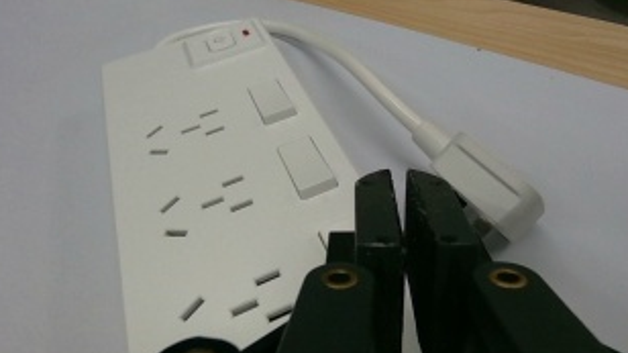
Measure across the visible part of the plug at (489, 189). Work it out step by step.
Real span ≈ 5.2 cm
Endpoints: (430, 123), (526, 231)
Span in the image = √((526 − 430)² + (231 − 123)²) = 144 px
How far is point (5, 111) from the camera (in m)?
0.250
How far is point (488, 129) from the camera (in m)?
0.203
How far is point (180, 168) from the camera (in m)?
0.168
